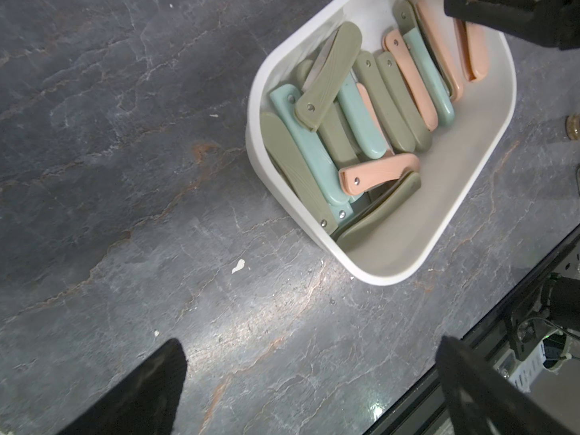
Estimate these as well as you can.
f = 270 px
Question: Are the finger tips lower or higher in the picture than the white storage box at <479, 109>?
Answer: Lower.

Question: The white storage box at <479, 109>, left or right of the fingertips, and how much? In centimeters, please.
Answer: Right 17.3 cm.

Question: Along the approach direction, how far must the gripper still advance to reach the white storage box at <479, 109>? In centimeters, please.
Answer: About 21.8 cm.

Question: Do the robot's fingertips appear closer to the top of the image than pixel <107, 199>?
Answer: No.

